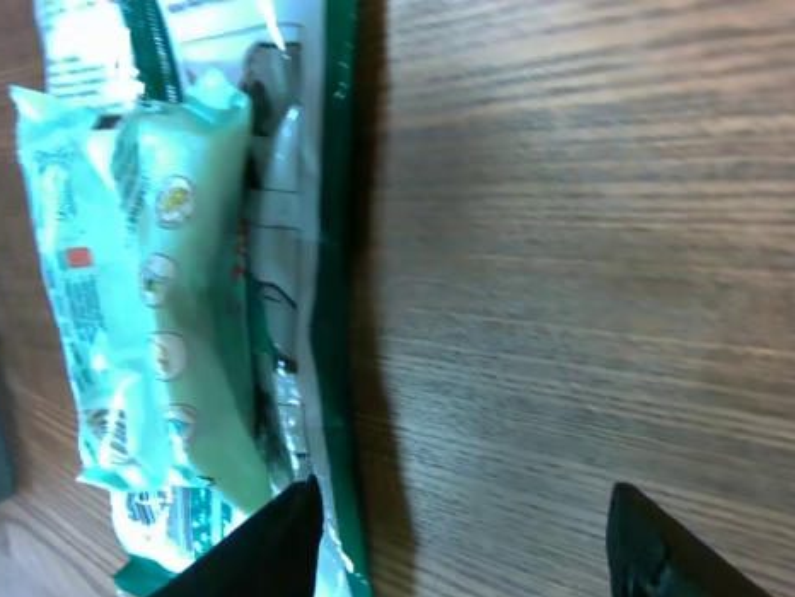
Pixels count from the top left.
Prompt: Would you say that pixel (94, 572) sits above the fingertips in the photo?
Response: No.

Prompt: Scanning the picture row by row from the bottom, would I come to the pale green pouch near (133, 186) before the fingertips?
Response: No.

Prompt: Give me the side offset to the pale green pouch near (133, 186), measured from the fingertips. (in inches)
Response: About 3.1 in left.

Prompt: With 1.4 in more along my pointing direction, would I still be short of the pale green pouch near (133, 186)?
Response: Yes.

